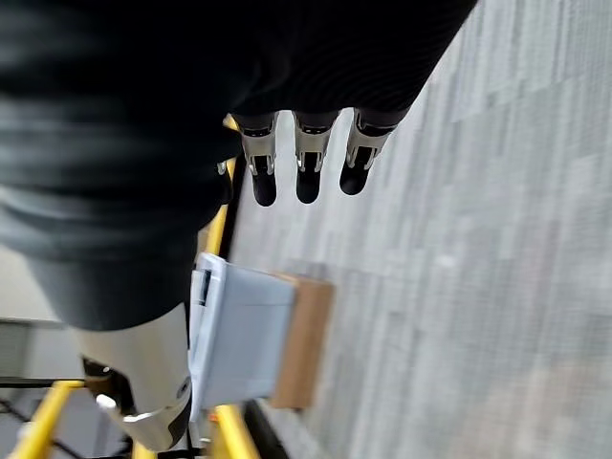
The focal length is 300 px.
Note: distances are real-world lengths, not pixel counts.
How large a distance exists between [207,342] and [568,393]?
709 millimetres

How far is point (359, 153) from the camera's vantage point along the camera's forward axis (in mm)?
143

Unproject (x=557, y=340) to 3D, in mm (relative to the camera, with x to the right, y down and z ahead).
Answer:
(393, 143, 444)

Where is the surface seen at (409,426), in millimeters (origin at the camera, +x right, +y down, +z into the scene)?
(249, 383, 639)

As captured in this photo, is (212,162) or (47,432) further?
(47,432)

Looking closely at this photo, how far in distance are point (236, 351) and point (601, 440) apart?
706 mm

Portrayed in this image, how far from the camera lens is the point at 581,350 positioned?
41.8 centimetres

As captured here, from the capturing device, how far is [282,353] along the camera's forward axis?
2.873ft

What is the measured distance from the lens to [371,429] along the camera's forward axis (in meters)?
0.724

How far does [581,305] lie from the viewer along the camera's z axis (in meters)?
0.425

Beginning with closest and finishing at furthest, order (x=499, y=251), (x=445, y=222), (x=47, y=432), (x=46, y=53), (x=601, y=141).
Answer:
1. (x=46, y=53)
2. (x=601, y=141)
3. (x=499, y=251)
4. (x=445, y=222)
5. (x=47, y=432)

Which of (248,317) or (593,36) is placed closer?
(593,36)

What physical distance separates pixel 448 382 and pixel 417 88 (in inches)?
25.19

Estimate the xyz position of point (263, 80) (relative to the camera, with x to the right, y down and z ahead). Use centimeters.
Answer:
(-0.6, -3.4, 6.3)

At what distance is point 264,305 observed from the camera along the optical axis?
2.770 ft

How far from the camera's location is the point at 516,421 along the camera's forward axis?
475 mm

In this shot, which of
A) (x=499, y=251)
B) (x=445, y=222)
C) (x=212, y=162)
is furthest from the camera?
(x=445, y=222)

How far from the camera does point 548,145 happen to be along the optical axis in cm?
48.5

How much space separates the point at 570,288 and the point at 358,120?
50.8 cm

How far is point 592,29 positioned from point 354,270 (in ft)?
2.088

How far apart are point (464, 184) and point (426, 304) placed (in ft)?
0.841

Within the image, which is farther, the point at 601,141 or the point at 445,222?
the point at 445,222

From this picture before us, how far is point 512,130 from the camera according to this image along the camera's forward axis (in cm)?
53.6
